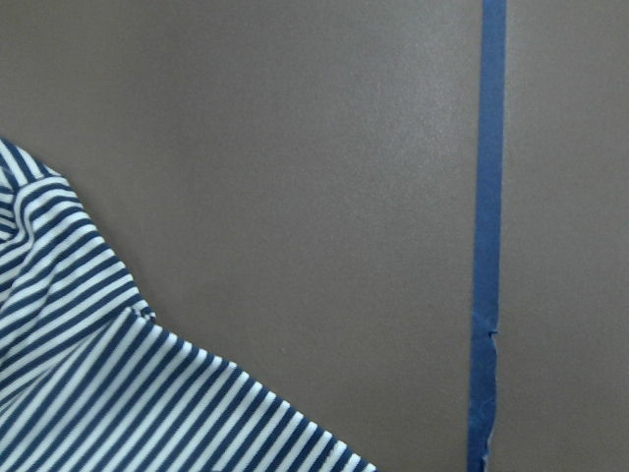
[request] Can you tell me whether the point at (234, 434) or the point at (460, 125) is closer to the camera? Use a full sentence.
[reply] Checking the point at (234, 434) against the point at (460, 125), the one with less depth is the point at (234, 434).
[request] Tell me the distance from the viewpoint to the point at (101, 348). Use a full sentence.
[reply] In this image, the depth of the point at (101, 348) is roughly 6.7 in.
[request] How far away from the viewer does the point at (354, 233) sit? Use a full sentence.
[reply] The distance from the camera to the point at (354, 233) comes out to 7.2 in.
